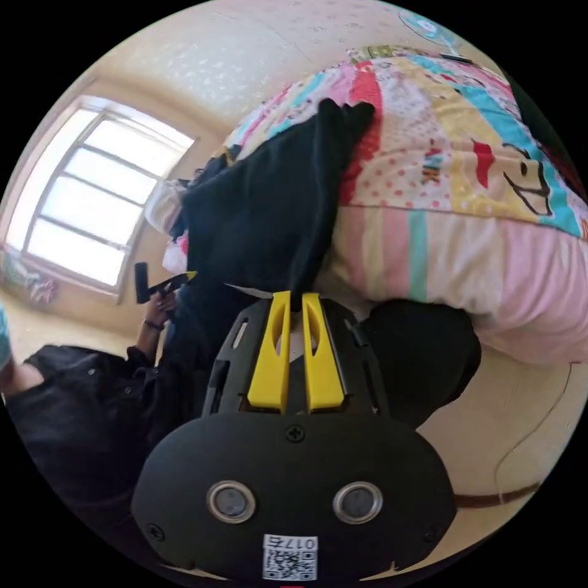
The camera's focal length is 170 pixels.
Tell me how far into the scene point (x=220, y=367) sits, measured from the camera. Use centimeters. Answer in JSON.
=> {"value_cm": 6.9}
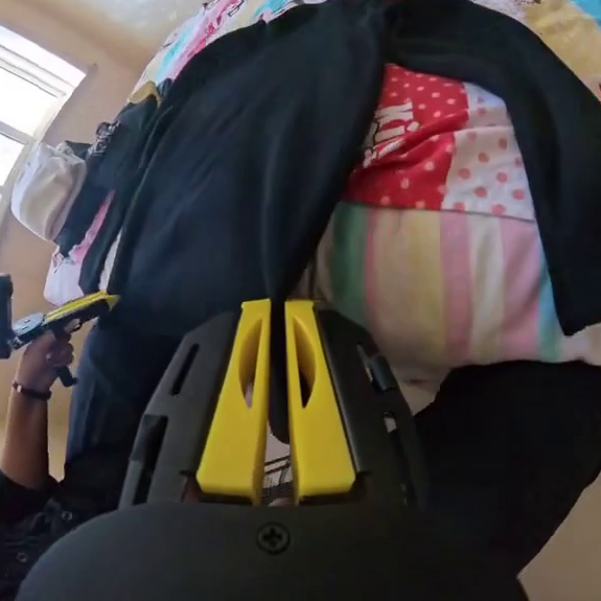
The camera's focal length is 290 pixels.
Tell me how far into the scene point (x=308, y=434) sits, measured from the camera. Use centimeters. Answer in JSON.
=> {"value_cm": 6.9}
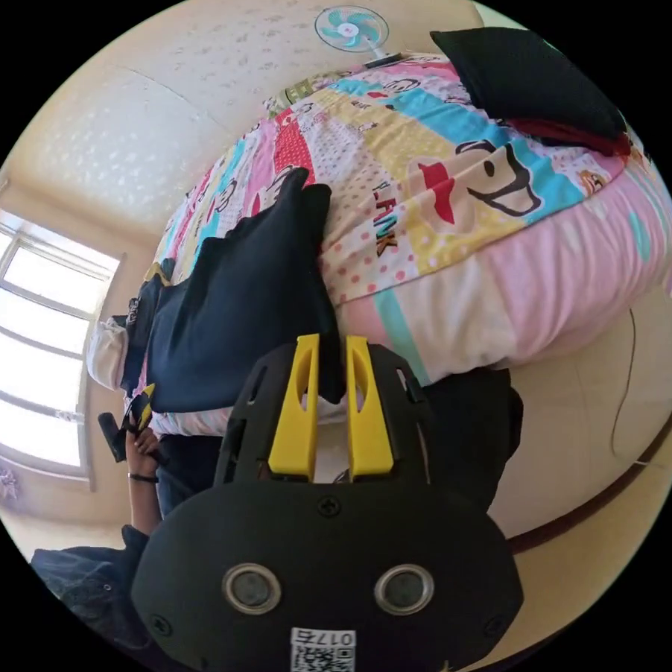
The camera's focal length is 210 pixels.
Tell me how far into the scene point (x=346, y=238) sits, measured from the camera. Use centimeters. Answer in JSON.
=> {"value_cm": 20.4}
